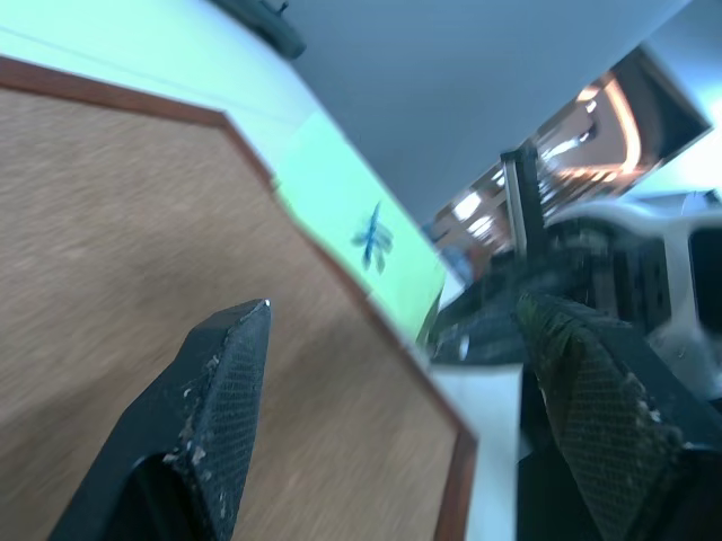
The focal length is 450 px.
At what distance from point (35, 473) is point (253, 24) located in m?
0.646

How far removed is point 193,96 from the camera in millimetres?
330

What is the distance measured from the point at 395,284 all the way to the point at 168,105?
209mm

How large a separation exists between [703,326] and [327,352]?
159 mm

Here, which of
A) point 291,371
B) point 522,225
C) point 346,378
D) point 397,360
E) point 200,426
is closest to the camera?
point 200,426

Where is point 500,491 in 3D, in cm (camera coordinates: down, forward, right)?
(15.1, 30.5, 9.6)

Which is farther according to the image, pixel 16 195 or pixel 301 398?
pixel 301 398

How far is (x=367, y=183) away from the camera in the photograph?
5.84 inches

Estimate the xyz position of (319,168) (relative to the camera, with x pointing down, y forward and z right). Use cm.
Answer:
(-3.3, 13.8, -1.3)

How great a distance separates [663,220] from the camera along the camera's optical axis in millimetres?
157

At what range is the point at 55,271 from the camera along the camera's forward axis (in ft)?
0.465

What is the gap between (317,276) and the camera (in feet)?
0.910

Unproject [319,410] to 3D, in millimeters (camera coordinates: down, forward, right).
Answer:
(61, 199, -18)

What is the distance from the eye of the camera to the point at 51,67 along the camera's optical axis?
0.216 meters

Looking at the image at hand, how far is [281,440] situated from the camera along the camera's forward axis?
0.171 metres

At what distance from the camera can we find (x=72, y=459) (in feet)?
0.370

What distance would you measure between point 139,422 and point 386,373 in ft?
0.705

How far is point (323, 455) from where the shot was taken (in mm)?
183

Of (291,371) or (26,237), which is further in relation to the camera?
(291,371)

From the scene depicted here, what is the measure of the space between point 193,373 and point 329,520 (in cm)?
12.5

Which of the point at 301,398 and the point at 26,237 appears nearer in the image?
the point at 26,237

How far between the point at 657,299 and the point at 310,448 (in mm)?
138

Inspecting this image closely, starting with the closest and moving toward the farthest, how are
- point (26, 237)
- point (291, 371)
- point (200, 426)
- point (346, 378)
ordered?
point (200, 426), point (26, 237), point (291, 371), point (346, 378)
